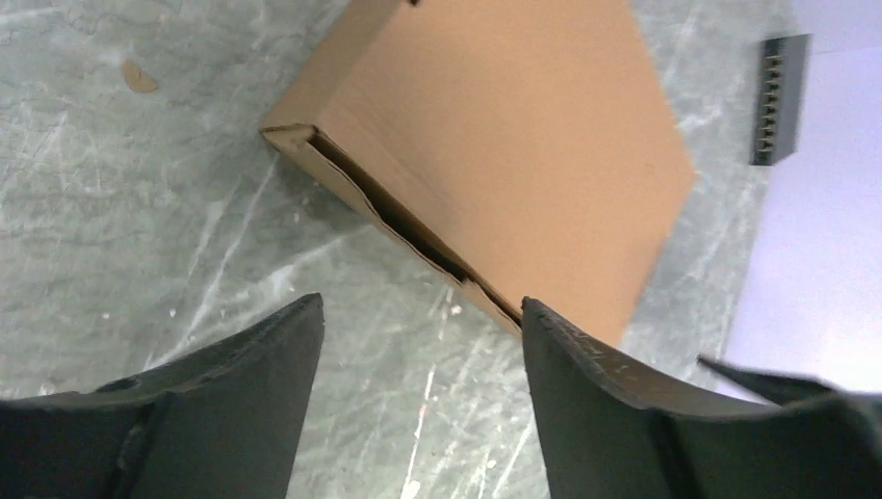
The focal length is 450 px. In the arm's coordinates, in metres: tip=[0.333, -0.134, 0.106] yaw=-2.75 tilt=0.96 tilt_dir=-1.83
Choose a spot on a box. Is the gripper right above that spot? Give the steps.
Box: at (472, 114)
Where the gripper would land: (299, 260)
Error right in the image: about 0.049 m
Error up in the image: about 0.067 m
Image right, in the arm's axes = (cos(yaw), sin(yaw)) = (cos(-2.75), sin(-2.75)) = (-0.924, -0.382)
Image up, in the arm's axes = (-sin(yaw), cos(yaw)) = (0.382, -0.924)
Move = error right * image right + error up * image up = 0.049 * (-0.924, -0.382) + 0.067 * (0.382, -0.924) = (-0.020, -0.081) m
New position = tip + move = (0.333, -0.134) + (-0.020, -0.081) = (0.313, -0.215) m
Length of the move = sqrt((-0.020)^2 + (-0.081)^2) = 0.083 m
Lined up (within 0.02 m)? 0.083 >= 0.02, so no
